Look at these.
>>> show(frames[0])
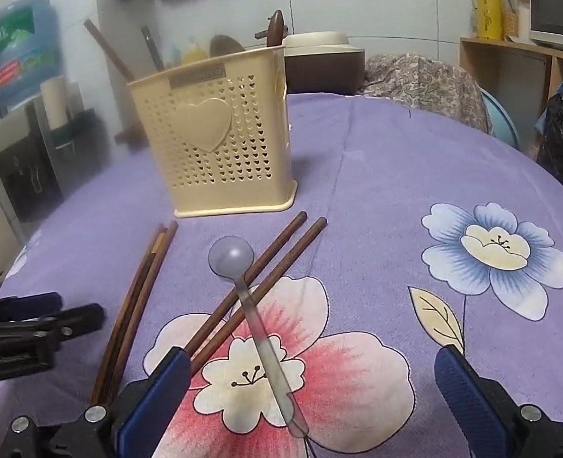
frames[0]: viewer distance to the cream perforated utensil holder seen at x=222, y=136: 26.3 centimeters
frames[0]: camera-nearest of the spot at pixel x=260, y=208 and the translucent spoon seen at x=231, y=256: the translucent spoon seen at x=231, y=256
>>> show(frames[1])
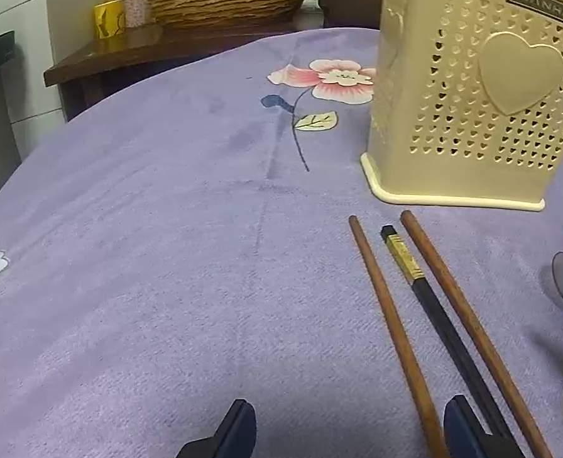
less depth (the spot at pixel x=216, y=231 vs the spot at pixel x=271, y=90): the spot at pixel x=216, y=231
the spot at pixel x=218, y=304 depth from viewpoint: 16.9 centimeters
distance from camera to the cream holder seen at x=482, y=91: 17.9 centimeters
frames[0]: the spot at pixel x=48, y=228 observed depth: 38.8 centimeters
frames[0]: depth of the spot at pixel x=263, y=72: 22.4 centimeters
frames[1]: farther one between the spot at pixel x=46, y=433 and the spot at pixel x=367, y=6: the spot at pixel x=367, y=6
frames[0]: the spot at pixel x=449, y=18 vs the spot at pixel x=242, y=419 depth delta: 77.3 centimeters
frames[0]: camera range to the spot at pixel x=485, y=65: 96.7 centimeters
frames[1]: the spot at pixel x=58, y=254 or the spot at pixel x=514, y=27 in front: the spot at pixel x=514, y=27
